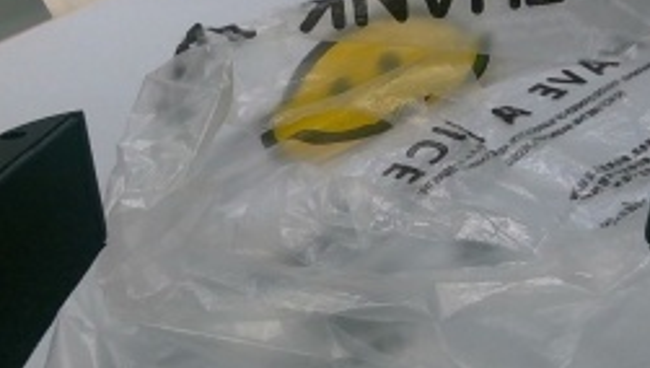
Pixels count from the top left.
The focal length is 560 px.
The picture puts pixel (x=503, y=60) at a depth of 0.258 m.
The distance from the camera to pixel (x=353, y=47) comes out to 0.253 m.
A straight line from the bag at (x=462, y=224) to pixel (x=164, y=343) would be 0.108 m long.
